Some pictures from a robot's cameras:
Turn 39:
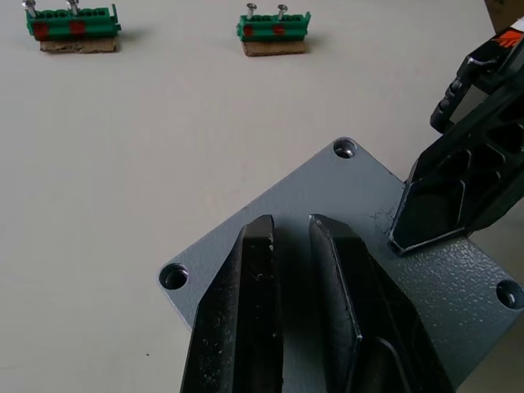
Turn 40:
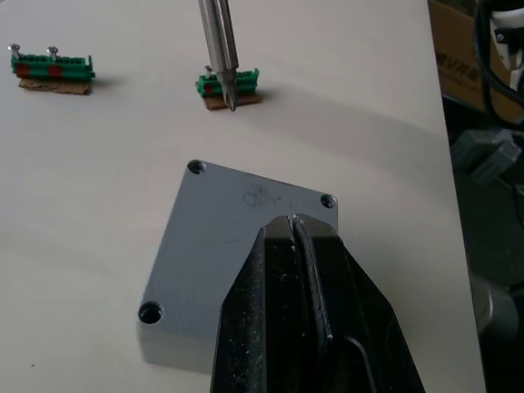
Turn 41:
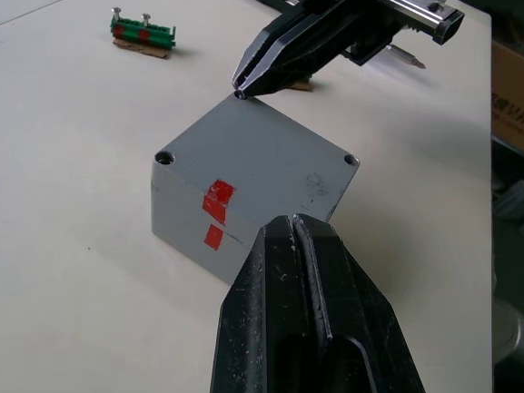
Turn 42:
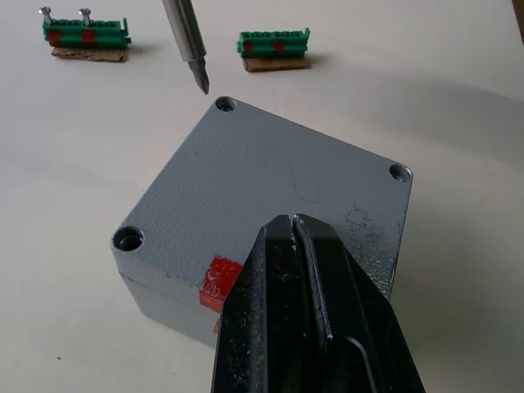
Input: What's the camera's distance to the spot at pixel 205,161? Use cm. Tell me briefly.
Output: 12.2 cm, roughly.
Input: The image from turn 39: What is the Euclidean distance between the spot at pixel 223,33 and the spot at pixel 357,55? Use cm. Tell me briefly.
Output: Approximately 9.7 cm.
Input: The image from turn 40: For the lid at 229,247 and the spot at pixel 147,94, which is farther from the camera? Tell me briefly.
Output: Farther: the spot at pixel 147,94
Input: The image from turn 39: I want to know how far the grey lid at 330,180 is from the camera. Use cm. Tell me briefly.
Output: Around 11.6 cm.
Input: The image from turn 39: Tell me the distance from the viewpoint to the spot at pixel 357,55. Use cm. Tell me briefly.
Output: About 26.1 cm from the camera.
